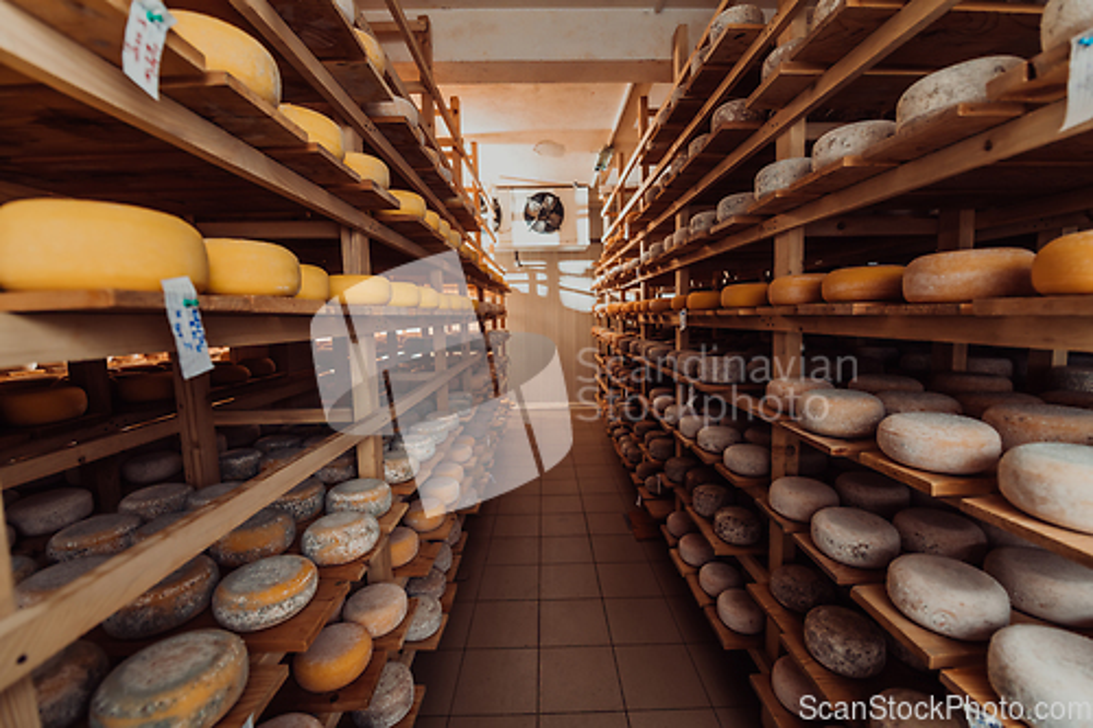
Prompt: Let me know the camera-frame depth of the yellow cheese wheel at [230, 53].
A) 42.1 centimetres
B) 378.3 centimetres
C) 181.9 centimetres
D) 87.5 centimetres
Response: D

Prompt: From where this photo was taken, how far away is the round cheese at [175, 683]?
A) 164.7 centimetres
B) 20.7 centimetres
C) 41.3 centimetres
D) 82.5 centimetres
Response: D

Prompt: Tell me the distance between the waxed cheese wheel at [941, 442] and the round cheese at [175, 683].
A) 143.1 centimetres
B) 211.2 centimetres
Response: A

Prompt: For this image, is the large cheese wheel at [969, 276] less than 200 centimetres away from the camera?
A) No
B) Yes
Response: B

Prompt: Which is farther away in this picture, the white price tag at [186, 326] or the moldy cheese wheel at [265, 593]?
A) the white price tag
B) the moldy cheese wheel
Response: B

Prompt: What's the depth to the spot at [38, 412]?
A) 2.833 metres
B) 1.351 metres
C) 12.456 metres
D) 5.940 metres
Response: B

